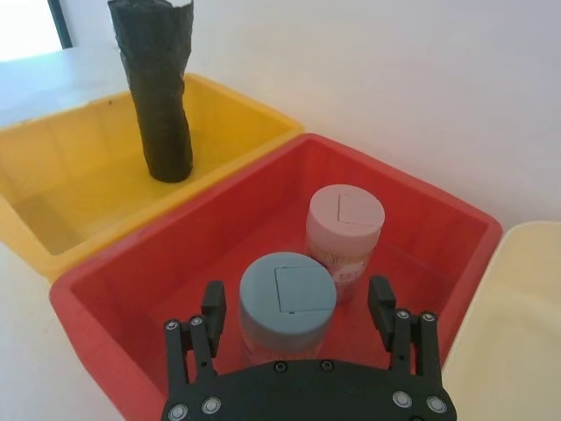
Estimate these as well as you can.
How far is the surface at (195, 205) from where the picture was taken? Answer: 24.0 centimetres
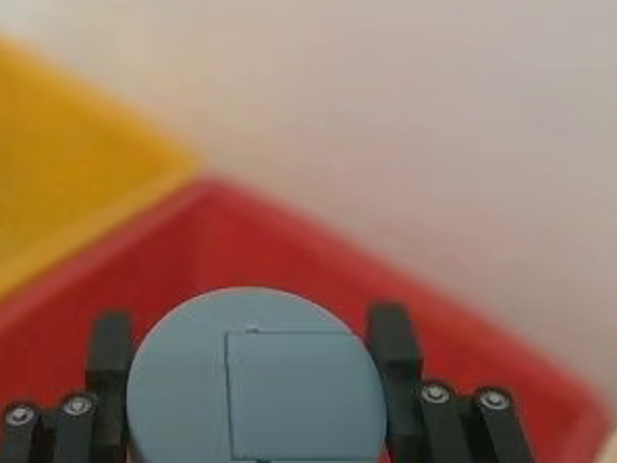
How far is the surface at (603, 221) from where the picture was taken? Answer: 35.5 centimetres
